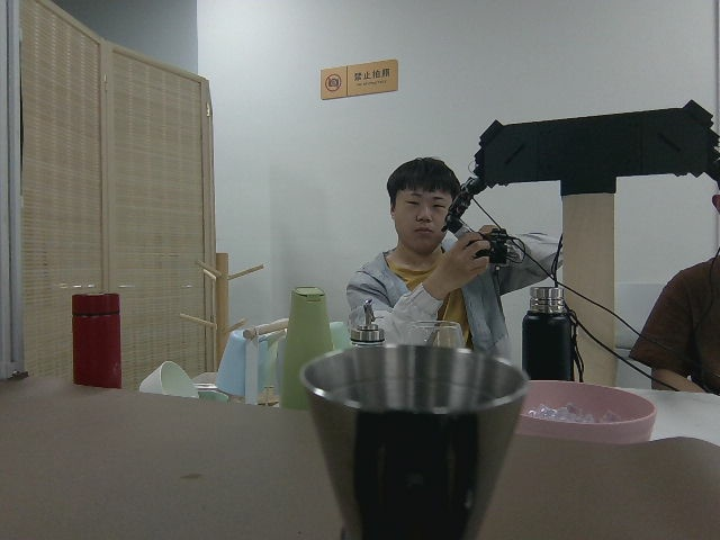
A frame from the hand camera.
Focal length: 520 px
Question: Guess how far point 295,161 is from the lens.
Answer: Approximately 269.4 cm

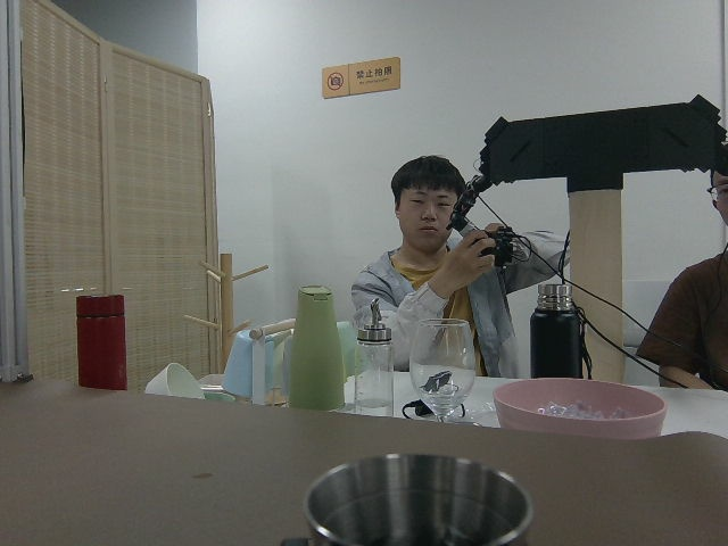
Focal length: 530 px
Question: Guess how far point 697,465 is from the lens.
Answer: Approximately 39.9 cm

